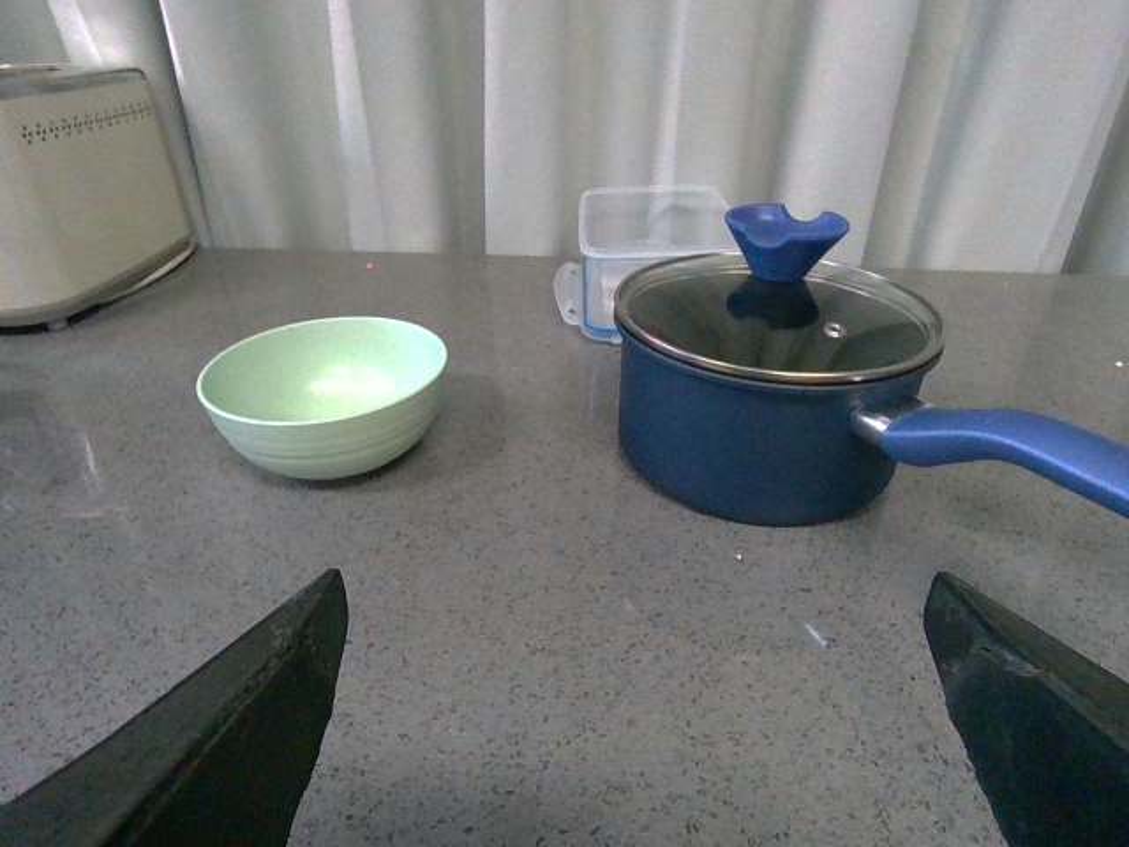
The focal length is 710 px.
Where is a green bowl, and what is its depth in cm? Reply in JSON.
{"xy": [321, 394], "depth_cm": 43.3}
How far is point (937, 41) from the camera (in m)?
0.615
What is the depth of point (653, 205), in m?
0.699
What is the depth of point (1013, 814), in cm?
8.3
